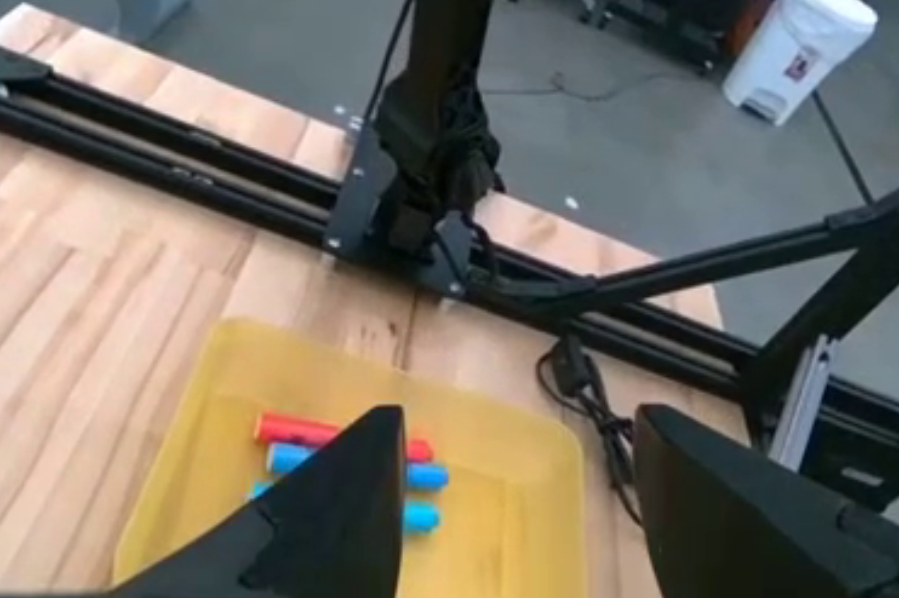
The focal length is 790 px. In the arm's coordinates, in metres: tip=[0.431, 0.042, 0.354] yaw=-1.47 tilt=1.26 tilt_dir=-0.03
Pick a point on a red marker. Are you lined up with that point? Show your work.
Red marker: pixel (279, 427)
Going straight down, the gripper lands: below the picture
Offset right in the picture ≈ -0.004 m
Offset up in the picture ≈ 0.272 m
Picture right, in the arm's axes = (cos(yaw), sin(yaw)) = (cos(-1.47), sin(-1.47)) = (0.101, -0.995)
Picture up, in the arm's axes = (-sin(yaw), cos(yaw)) = (0.995, 0.101)
Move = offset right × picture right + offset up × picture up = -0.004 × (0.101, -0.995) + 0.272 × (0.995, 0.101) = (0.270, 0.031) m
Target = tip + move = (0.431, 0.042) + (0.270, 0.031) = (0.701, 0.073) m
Distance to move = √(0.270² + 0.031²) = 0.272 m
Lined up (within 0.02 m)? 0.272 ≥ 0.02, so no
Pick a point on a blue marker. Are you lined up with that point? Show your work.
Blue marker: pixel (425, 473)
Going straight down, the gripper lands: below the picture
Offset right in the picture ≈ 0.097 m
Offset up in the picture ≈ 0.266 m
Picture right, in the arm's axes = (cos(yaw), sin(yaw)) = (cos(-1.47), sin(-1.47)) = (0.101, -0.995)
Picture up, in the arm's axes = (-sin(yaw), cos(yaw)) = (0.995, 0.101)
Move = offset right × picture right + offset up × picture up = 0.097 × (0.101, -0.995) + 0.266 × (0.995, 0.101) = (0.274, -0.070) m
Target = tip + move = (0.431, 0.042) + (0.274, -0.070) = (0.705, -0.028) m
Distance to move = √(0.274² + (-0.070)²) = 0.283 m
Lined up (within 0.02 m)? 0.283 ≥ 0.02, so no
